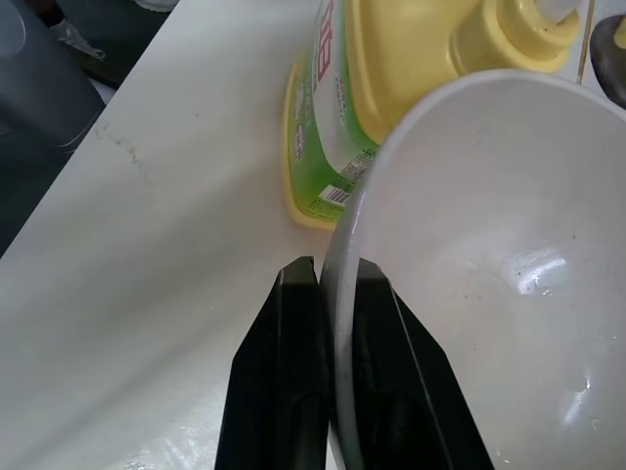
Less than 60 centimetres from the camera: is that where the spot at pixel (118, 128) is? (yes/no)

yes

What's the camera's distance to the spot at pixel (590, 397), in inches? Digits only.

5.2

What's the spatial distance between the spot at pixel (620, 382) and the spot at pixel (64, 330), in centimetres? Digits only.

25.6

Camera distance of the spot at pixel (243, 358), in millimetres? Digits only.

63

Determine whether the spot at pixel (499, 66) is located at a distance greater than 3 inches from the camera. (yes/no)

yes

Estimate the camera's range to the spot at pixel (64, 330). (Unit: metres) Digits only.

0.212

